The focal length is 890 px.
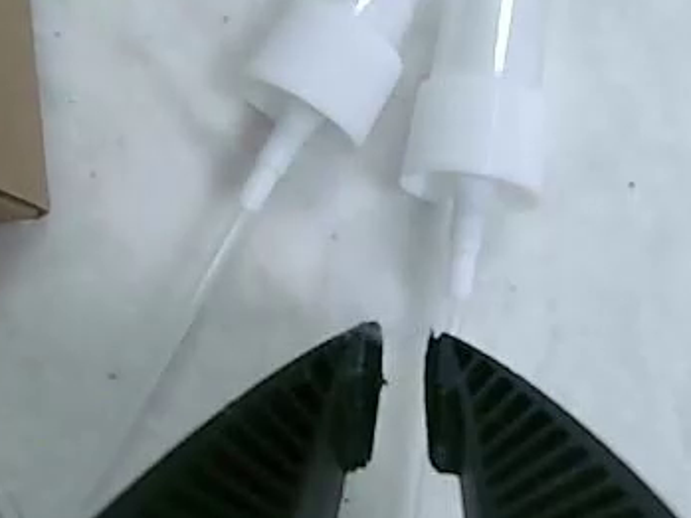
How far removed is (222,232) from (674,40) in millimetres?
90

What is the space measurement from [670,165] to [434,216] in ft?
0.14

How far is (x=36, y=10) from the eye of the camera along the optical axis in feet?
0.56

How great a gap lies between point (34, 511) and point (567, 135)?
11.3 centimetres

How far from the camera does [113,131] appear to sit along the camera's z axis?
0.17 metres

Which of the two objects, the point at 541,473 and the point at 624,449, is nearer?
the point at 541,473

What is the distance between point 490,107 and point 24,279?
0.287 ft

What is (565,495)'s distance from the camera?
10.0cm

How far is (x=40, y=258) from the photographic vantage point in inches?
6.49

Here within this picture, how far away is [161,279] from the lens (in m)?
0.16

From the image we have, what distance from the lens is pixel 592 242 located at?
0.512 ft

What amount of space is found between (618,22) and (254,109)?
69 mm

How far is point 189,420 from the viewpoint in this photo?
0.521ft

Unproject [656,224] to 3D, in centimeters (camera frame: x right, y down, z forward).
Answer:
(5.6, -0.6, 15.5)

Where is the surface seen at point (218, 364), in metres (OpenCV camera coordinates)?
(-0.022, 0.018, 0.159)

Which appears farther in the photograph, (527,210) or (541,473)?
(527,210)

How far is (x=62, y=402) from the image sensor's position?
0.16 metres

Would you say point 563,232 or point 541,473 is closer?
point 541,473

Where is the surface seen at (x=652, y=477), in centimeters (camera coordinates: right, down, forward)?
(5.3, 3.8, 14.9)

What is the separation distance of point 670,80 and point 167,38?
0.09 m

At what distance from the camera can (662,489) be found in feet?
0.49
